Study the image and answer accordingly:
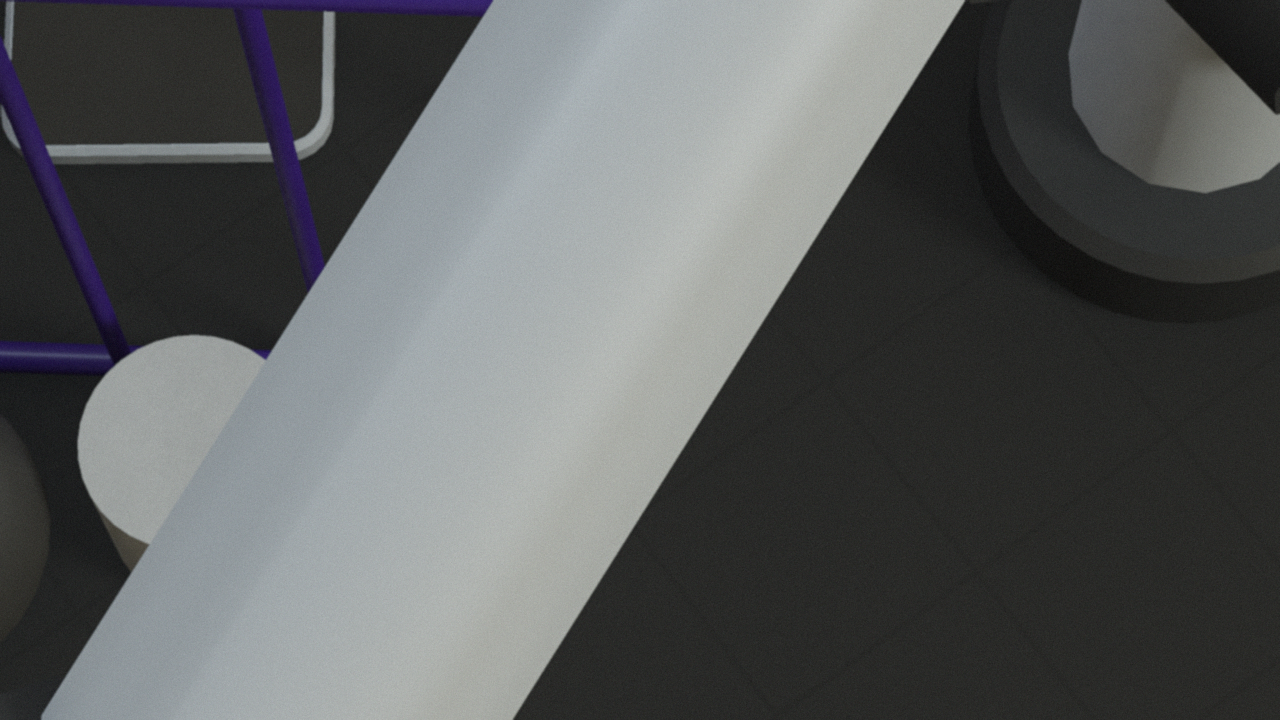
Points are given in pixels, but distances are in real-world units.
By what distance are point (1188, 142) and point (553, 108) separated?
13.28 inches

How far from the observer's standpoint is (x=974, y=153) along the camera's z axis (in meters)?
0.88

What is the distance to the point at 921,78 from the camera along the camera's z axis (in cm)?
89.6

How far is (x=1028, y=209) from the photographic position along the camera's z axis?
854 millimetres

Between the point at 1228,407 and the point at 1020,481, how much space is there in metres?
0.05

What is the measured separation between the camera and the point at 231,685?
1.670ft

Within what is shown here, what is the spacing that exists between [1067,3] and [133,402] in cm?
22.4

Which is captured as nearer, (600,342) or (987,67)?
(600,342)

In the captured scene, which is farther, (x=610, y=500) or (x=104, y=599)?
(x=104, y=599)

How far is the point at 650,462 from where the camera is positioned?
525 millimetres

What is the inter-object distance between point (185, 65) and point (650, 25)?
393mm

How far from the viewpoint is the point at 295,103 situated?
886 millimetres

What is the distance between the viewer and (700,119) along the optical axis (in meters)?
0.51

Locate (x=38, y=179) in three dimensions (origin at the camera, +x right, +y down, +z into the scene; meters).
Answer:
(-0.117, -0.035, 0.757)

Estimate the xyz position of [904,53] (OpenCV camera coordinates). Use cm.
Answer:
(3.6, -4.1, 52.6)

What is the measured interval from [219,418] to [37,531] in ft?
0.15

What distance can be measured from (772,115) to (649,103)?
0.054 ft

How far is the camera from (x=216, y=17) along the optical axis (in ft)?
2.93

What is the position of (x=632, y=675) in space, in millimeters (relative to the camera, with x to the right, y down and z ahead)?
(-2, 69, 852)

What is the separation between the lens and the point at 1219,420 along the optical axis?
86.9cm

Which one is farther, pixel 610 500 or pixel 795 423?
pixel 795 423
